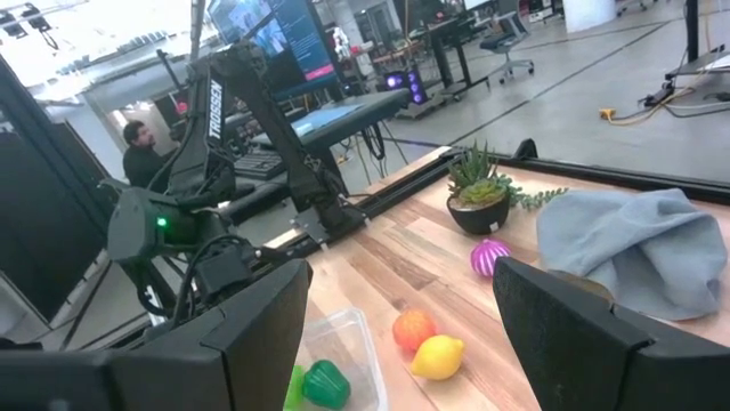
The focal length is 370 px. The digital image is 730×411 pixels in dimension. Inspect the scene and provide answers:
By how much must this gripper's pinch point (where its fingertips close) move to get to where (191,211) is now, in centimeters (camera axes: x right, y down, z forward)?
(-21.2, -1.5, 31.7)

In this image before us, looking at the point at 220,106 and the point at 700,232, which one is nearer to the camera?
the point at 700,232

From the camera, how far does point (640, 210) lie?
0.43 metres

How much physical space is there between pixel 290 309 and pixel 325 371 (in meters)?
0.36

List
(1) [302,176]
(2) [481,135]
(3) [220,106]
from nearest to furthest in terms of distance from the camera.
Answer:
(3) [220,106], (1) [302,176], (2) [481,135]

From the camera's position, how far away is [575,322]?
0.231ft

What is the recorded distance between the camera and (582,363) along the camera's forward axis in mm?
69

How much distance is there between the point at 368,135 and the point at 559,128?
6.988 ft

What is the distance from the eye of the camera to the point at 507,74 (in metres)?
5.05

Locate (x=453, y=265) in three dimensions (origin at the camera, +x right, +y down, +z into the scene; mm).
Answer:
(134, 88, 572)

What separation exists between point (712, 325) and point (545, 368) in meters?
0.40

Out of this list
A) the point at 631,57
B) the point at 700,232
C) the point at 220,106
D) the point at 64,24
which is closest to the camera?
the point at 700,232

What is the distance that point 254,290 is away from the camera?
0.08 m

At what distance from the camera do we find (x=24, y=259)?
3.20 metres

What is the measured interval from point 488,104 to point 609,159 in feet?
6.98

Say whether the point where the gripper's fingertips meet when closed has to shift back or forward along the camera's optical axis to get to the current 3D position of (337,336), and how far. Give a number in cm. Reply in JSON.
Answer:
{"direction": "forward", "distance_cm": 35.2}

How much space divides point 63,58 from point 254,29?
4831mm

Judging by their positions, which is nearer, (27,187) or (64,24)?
(27,187)

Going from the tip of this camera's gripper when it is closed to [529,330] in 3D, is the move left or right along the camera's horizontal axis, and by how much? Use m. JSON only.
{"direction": "right", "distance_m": 0.028}

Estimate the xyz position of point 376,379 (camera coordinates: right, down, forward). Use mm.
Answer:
(10, 163, 353)

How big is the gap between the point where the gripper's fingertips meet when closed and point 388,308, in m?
0.45

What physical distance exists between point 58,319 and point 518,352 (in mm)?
4518

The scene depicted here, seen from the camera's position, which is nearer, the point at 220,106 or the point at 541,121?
the point at 220,106

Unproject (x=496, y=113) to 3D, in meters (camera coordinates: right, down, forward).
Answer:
(1.380, -1.001, 3.912)

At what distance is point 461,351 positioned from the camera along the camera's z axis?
39.8 centimetres

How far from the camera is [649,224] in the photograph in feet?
1.33

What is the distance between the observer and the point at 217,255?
0.39m
